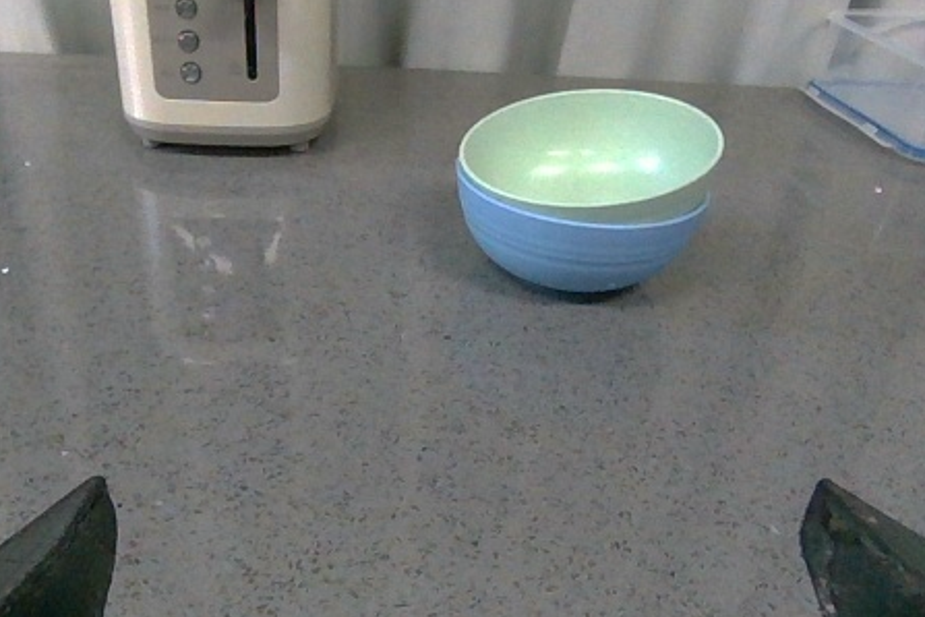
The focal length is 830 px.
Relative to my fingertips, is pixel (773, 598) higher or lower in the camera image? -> Pixel (773, 598) is lower in the camera image.
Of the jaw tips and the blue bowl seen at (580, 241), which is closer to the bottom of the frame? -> The jaw tips are closer to the bottom edge than the blue bowl seen at (580, 241).
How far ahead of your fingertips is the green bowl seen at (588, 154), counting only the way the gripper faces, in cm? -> The green bowl seen at (588, 154) is 39.8 centimeters ahead.
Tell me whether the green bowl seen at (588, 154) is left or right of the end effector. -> I'm going with right.
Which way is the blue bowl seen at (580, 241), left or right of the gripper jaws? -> That's right.
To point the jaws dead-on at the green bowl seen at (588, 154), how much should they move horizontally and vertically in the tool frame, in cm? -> To line the gripper up with the green bowl seen at (588, 154) in its own frame, it should move 11.9 centimeters right and 8.2 centimeters down.
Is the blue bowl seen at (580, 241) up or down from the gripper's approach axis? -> To aim directly at the blue bowl seen at (580, 241), the end effector must shift, in its own frame, down.
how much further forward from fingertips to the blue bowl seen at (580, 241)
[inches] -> 11.4 inches ahead.
